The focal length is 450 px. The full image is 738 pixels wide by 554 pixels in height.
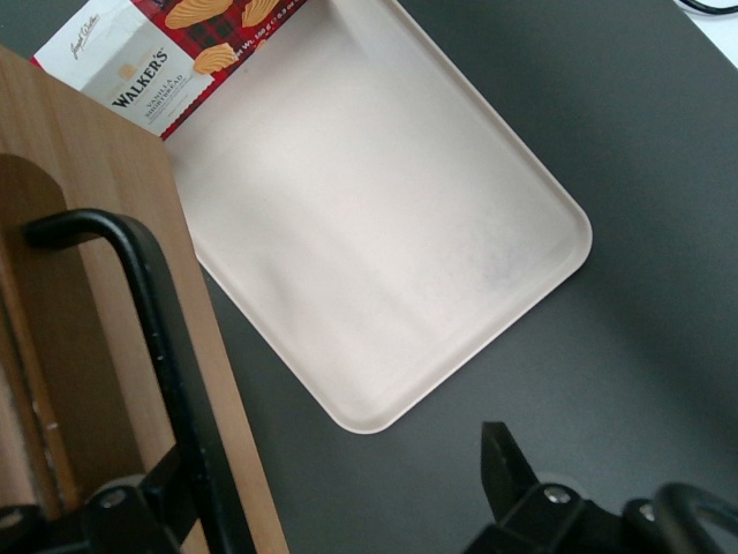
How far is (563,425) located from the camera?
37.2 cm

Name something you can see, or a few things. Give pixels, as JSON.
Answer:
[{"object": "black wire handle", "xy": [151, 335]}]

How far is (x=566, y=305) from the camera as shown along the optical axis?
0.368 m

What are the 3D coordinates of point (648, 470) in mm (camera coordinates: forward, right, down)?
(367, 229, 161)

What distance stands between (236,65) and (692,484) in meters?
0.521

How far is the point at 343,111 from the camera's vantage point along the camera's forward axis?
0.377m

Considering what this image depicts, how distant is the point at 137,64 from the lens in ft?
1.007

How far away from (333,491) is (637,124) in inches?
15.82

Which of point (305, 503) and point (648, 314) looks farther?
point (305, 503)

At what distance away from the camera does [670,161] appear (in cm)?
35.6

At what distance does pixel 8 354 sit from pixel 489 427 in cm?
12.9

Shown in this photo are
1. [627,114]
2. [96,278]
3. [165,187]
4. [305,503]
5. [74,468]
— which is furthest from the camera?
[305,503]

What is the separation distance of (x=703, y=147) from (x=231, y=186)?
392mm

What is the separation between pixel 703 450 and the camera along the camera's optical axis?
363 millimetres

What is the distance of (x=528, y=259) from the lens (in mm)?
368

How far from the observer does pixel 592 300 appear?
0.366m

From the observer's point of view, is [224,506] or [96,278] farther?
[96,278]

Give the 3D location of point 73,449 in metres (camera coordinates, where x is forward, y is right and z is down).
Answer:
(0.114, -0.078, 0.045)
